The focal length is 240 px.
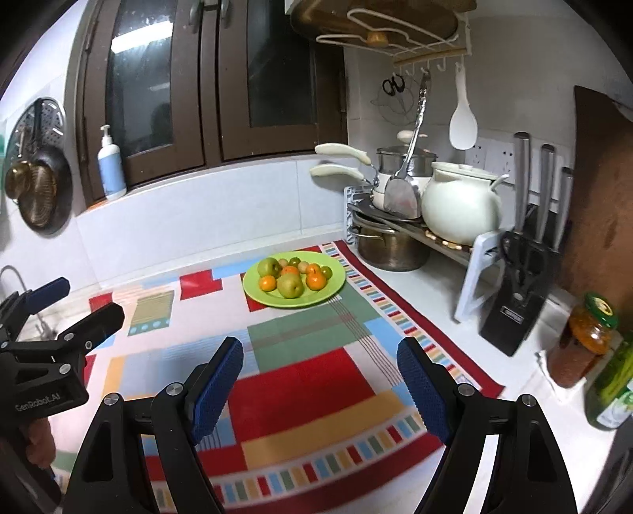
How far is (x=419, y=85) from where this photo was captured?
41.4 cm

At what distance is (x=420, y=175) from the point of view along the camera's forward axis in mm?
453

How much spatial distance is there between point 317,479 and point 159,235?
57.3 cm

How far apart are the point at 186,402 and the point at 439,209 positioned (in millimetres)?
408

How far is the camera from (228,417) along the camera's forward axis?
0.257 m

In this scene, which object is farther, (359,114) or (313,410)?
(359,114)

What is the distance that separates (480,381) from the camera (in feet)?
0.905

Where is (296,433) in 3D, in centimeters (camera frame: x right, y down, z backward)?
(-2.8, 19.3, -24.2)

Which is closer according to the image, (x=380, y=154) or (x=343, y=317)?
(x=343, y=317)

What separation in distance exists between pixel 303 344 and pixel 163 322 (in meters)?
0.298

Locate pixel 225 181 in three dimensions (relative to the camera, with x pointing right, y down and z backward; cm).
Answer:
(-21.8, -20.8, -50.4)

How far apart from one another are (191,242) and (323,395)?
0.462 metres

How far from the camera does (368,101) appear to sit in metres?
0.528

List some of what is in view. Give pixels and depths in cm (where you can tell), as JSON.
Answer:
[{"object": "rack", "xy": [470, 253]}, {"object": "knife block", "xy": [514, 312], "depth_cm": 28.9}]

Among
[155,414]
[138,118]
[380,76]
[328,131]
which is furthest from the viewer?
[328,131]

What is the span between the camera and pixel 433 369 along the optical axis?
86 millimetres

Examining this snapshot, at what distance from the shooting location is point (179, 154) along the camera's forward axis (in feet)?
1.564

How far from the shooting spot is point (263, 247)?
602mm
